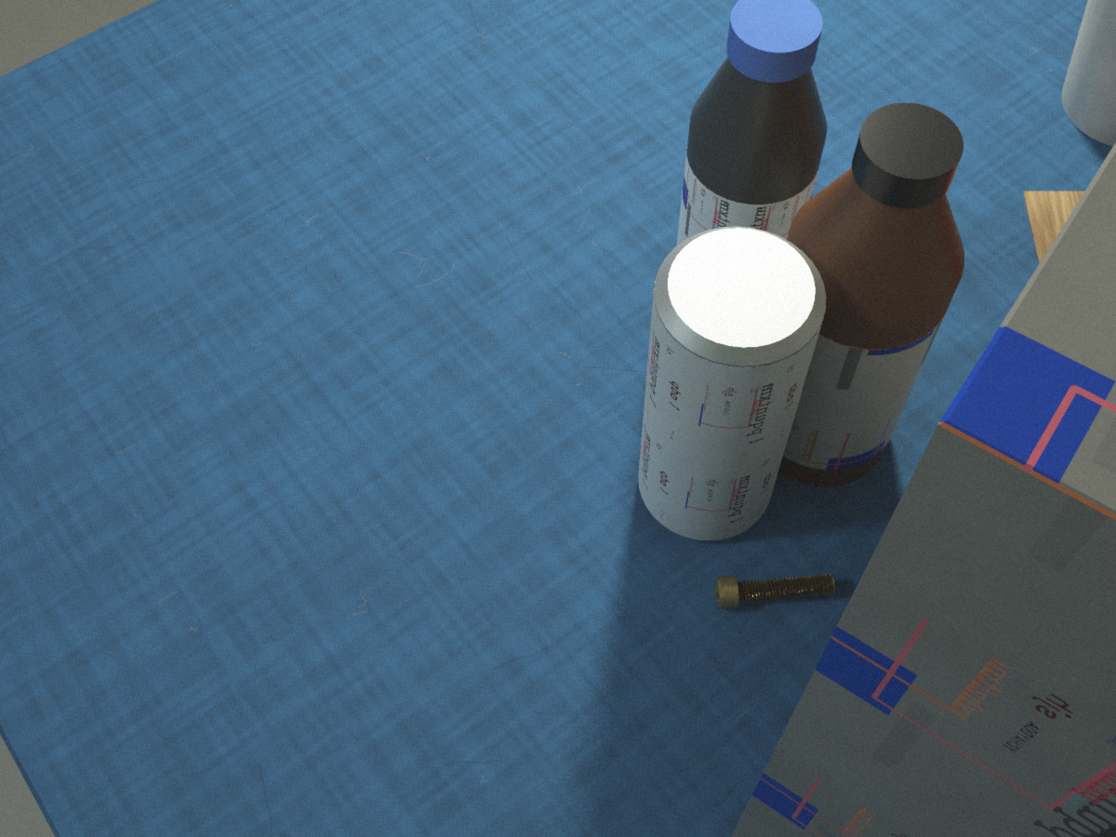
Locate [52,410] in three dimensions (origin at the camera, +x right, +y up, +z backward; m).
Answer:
(-0.212, 0.003, -0.514)

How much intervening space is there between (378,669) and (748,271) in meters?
0.202

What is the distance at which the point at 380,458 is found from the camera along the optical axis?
1.638 ft

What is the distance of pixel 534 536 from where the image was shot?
1.577ft

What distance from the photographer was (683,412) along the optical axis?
1.310 feet

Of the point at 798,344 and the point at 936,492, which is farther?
the point at 798,344

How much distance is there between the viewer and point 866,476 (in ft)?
1.611

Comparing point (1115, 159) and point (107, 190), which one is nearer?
point (1115, 159)

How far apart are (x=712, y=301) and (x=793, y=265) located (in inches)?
1.15

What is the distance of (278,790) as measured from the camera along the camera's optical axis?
43.3 cm

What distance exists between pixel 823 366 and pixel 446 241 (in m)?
0.206

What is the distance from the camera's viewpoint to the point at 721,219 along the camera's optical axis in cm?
45.5

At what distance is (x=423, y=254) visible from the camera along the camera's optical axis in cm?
55.2

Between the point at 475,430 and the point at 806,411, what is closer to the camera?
the point at 806,411

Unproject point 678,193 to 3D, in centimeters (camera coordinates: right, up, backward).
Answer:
(5.6, 10.4, -56.7)

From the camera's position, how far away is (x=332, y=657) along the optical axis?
0.457m

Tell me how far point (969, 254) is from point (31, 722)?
1.413 ft
